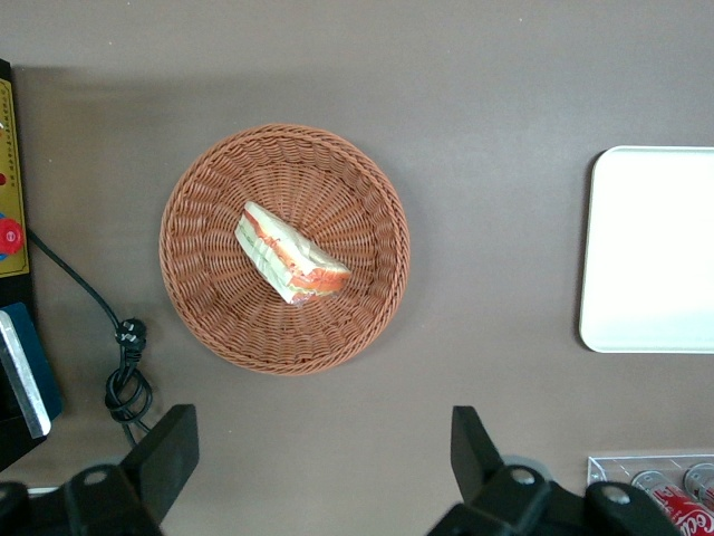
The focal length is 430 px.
Input: What's the distance between the spot at pixel [247, 133] and the spot at pixel [369, 73]? Report lengths in inches. Just the number.
Output: 6.7
Input: what is distance of the spot at pixel [463, 133] to the camera
Report lengths in inches. Just the number.
Output: 21.2
Input: Depth of the spot at pixel [288, 40] from the viewer? Report lengths in inches. Just the number.
Output: 20.6
Input: How far would I have to move to get from the spot at pixel [597, 292] to the spot at pixel [463, 133] in a straight line? Report lengths in inches. Just the number.
Output: 10.6
Input: From this vantage point, how far off is the spot at pixel [480, 338]? Report lengths in inches. Just the number.
Output: 22.6
